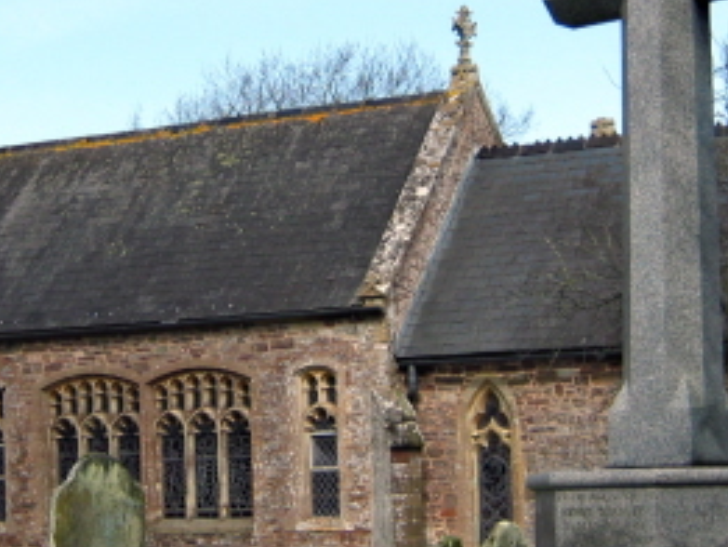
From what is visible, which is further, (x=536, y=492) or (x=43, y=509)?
(x=43, y=509)

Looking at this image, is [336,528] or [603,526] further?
[336,528]

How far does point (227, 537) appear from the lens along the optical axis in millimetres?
22282

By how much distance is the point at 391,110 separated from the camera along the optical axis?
24.5 m

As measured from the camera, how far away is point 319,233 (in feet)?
74.7

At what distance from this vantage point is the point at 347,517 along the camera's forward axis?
21.6 meters

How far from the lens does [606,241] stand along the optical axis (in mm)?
19706

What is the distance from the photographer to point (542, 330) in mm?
21047

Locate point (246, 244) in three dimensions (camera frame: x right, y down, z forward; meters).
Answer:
(-1.48, -0.37, 23.13)

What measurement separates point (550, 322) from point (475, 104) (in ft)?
14.5

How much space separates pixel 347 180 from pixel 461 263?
1.97 m

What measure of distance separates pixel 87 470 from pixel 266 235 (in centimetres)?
1105

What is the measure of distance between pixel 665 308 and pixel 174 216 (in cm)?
1688

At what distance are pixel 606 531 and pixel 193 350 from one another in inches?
605

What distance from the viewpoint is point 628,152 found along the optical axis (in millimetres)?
8009

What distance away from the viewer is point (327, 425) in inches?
864

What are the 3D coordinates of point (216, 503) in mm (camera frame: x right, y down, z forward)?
(-1834, 2845, 22733)

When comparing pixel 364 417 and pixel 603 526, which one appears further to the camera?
pixel 364 417

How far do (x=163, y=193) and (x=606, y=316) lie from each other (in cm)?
708

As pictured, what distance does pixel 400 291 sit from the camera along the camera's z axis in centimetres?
2183

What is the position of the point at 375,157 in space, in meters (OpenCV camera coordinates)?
(0.14, -1.50, 23.68)
